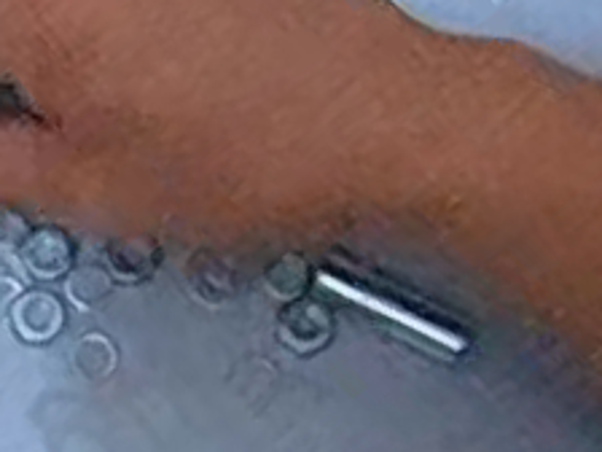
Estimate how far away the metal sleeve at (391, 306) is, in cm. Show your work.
Endpoints: (311, 263), (472, 343)
Actual size ≈ 4.3 cm
Size in the image = √((472 − 311)² + (343 − 263)²) = 180 px
Focal length ≈ 1650 px
Distance from the camera = focal length × actual size ÷ size in the image = 1650 × 4.3 ÷ 180 = 39.4 cm
